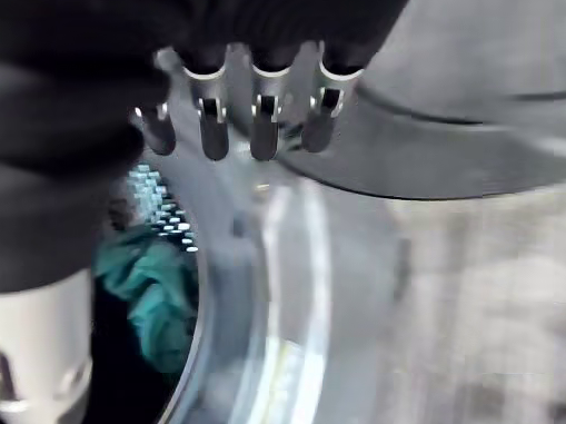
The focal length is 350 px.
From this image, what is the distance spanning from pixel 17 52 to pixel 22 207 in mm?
23

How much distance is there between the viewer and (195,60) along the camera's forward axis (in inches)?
5.09

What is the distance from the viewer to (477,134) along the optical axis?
0.236 m

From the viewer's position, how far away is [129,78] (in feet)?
0.194

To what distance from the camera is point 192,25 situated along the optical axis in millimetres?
65

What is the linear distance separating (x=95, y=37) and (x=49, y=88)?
0.40 inches

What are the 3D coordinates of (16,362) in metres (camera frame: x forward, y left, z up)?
(0.066, 0.054, -0.030)

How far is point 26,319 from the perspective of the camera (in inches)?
2.48

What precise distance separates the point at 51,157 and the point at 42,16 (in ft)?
0.065

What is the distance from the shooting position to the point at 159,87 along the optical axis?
66 mm

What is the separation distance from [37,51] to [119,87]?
0.50 inches

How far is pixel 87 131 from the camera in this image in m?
0.057

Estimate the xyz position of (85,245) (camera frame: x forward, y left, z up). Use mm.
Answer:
(66, 39, -7)

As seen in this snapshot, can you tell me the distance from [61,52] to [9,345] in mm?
56

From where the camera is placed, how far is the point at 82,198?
6.0 centimetres

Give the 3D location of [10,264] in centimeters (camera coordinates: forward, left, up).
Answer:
(5.7, 4.7, -0.9)

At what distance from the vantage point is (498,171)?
8.86 inches
